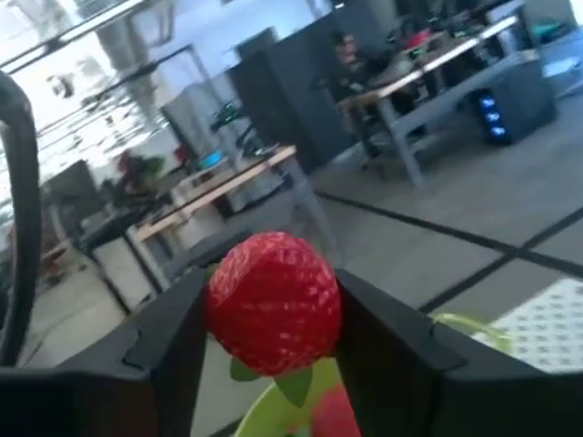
Q: How far away is the red strawberry @ (x=273, y=312) from the hand's fingertips? Roughly is fine.
A: 0.02 m
